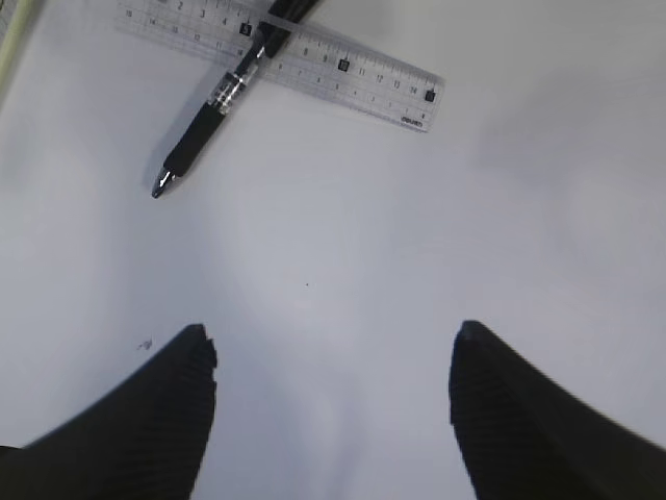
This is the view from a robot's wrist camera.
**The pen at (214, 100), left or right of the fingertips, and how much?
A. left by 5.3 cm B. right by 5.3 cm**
A

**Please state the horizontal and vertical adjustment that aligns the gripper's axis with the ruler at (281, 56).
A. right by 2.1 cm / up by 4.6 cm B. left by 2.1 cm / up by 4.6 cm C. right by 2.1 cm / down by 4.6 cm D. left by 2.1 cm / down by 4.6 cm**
B

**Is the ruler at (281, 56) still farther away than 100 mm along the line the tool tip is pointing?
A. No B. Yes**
B

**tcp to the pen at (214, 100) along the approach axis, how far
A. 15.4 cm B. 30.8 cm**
A

